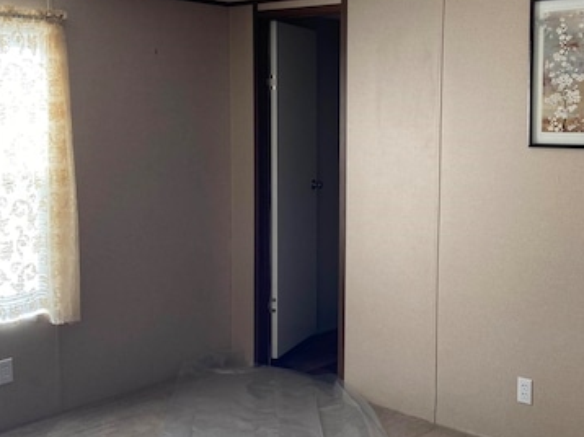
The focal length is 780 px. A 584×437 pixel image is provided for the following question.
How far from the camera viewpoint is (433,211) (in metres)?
3.93

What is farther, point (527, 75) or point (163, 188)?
point (163, 188)

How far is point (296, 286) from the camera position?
16.9 feet

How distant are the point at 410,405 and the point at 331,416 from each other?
1.38 feet

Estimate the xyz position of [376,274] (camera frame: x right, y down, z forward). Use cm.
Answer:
(46, 30, 423)

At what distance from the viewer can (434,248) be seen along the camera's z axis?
155 inches

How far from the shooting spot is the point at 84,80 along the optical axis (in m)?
4.17

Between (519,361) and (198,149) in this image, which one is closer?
(519,361)

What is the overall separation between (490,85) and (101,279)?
2313mm

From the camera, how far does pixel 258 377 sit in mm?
4734

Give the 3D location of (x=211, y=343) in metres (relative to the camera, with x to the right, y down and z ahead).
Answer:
(-0.50, 0.78, 5.01)

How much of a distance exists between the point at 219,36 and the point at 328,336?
2.21m

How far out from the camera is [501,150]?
362 centimetres

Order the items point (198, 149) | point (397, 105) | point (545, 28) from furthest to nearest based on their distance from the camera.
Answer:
point (198, 149) → point (397, 105) → point (545, 28)

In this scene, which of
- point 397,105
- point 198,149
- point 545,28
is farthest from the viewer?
point 198,149

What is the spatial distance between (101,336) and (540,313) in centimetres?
235

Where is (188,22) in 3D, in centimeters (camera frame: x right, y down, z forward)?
(-61, -117, 464)

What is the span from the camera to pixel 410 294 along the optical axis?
13.4ft

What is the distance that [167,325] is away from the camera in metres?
4.73

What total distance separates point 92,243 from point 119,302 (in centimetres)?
39

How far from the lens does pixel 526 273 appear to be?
3592 millimetres

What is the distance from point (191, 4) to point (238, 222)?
53.9 inches

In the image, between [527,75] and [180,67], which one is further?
[180,67]
